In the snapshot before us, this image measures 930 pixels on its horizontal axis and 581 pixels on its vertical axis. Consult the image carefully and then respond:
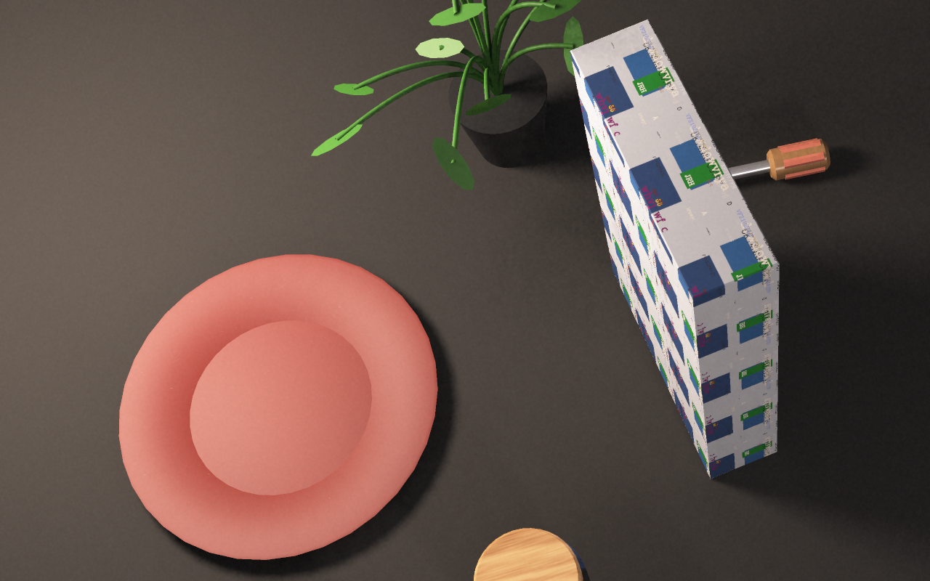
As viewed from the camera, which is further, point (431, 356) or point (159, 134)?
point (159, 134)

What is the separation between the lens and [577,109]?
1.297 metres

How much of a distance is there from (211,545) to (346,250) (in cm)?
27.0

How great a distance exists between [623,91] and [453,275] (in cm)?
34.5

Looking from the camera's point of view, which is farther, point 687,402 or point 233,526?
point 233,526

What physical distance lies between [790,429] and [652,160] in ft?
1.043

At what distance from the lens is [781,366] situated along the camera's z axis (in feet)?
3.814

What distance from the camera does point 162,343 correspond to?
4.101 ft

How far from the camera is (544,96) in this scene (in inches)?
48.10

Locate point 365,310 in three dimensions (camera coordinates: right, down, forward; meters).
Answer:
(-0.079, 0.016, 1.233)

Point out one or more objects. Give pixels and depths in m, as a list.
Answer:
- screwdriver [789, 161]: 1.210 m

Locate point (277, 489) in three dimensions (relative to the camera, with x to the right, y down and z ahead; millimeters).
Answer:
(-144, 153, 1185)

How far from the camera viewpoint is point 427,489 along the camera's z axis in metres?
1.168

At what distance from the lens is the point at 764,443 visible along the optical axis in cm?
110.8

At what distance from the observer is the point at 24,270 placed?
1322 mm

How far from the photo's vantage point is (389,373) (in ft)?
3.959

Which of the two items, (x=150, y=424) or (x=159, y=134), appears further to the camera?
(x=159, y=134)

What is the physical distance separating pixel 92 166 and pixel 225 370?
0.251 m
